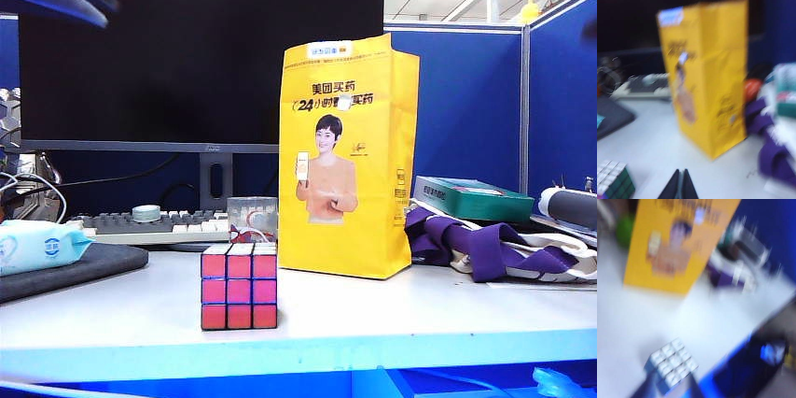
I need the actual distance from the bag at (674, 245) to the cube at (670, 364), not the on-screen one. Answer: 0.208 metres
how far is it the spot at pixel (701, 235) to the spot at pixel (666, 289) Answer: 0.157 metres
Please tell me the depth of the bag at (674, 245) as seen from the camera. Answer: 0.346 metres
nearer the camera? the spot at pixel (706, 274) or the spot at pixel (674, 343) Answer: The spot at pixel (674, 343)
Compute the depth of the cube at (670, 364) in camera coordinates. Answer: 0.286 metres
Which is the more faraway one, the spot at pixel (728, 293) or the spot at pixel (758, 282)? Answer: The spot at pixel (758, 282)
